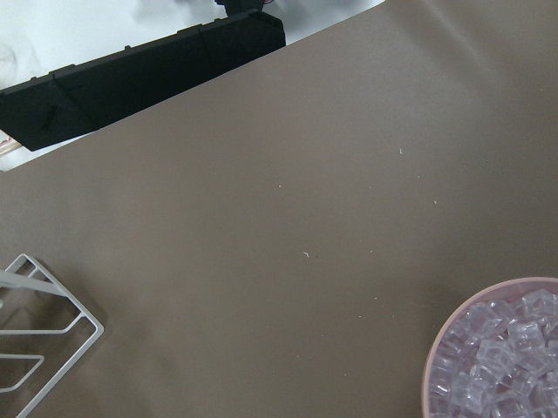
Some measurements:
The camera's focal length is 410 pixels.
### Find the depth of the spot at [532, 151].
18.2 inches.

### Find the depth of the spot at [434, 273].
16.7 inches.

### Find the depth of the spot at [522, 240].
16.9 inches.

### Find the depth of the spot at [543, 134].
18.5 inches.

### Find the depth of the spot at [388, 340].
16.0 inches.

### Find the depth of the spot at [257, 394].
15.7 inches.

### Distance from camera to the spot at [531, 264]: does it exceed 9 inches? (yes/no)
Yes.

